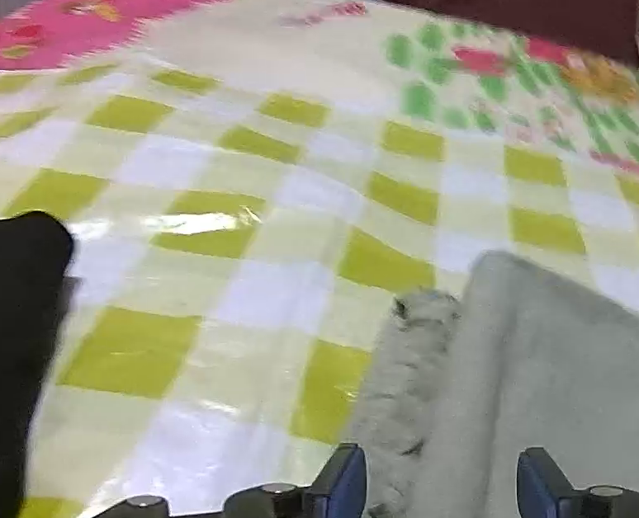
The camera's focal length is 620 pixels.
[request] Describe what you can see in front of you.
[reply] A shiny green and white checked cover is spread across the surface, with a grey folded cloth lying on it at the lower right, close to my gripper. A black object comes into view at the left edge. Along the top there is a pink area on the left and a pale, colorful printed pattern with green and red patches on the right.
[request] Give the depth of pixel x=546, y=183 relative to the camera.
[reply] 19.8 inches
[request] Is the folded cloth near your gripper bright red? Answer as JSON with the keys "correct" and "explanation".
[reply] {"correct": false, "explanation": "The folded cloth near the gripper is grey, not bright red."}
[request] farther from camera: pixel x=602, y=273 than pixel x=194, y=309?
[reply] Yes
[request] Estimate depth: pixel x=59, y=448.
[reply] 8.9 inches
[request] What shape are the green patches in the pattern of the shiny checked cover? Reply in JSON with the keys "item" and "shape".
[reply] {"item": "green patches on the checked cover", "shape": "four-sided, roughly square or rectangular"}
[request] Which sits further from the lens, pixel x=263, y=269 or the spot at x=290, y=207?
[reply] The spot at x=290, y=207
